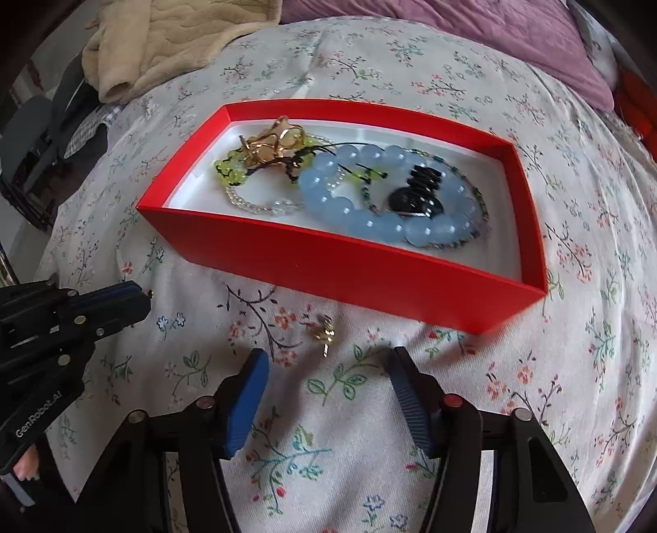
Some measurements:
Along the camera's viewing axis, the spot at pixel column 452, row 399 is 0.07 m out.
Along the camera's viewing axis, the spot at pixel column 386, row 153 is 0.11 m out.
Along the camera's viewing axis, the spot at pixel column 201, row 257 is 0.13 m out.
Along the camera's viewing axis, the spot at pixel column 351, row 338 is 0.12 m out.
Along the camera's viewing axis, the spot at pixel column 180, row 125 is 0.21 m out.
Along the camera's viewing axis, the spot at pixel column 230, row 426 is 0.07 m out.
